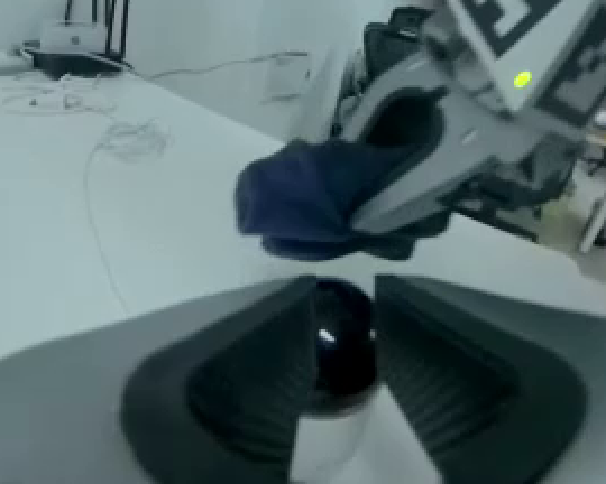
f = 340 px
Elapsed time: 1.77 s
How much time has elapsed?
1.77 s
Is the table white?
Yes, it's white.
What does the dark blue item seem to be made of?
It seems to be made of soft fabric.
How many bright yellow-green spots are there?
Just one.
Give me the range from the camera to the spot at pixel (147,86). (Unit: cm) Return JSON.
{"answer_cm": 65.8}
What's the distance to the spot @ (340,355) from the camera position? (Unit: cm) Return JSON.
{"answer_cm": 13.9}
